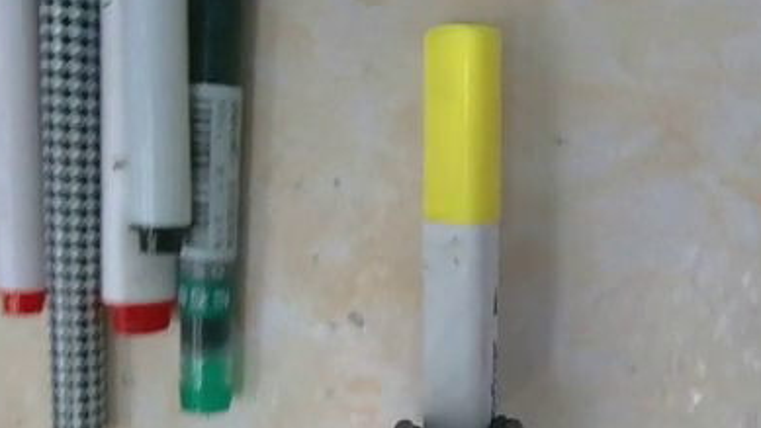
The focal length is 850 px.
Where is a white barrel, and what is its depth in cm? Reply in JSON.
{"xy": [153, 85], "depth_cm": 13.7}
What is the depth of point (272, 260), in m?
0.156
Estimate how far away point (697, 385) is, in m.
0.157
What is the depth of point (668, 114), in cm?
14.7
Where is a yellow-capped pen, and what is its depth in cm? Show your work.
Location: (464, 45)
Edges: (425, 379), (493, 379)
Size in the image = 493 − 425 = 68 px
Physical size ≈ 1.1 cm
Distance from the camera = focal length × physical size / size in the image = 850 × 1.1 / 68 = 13.8 cm
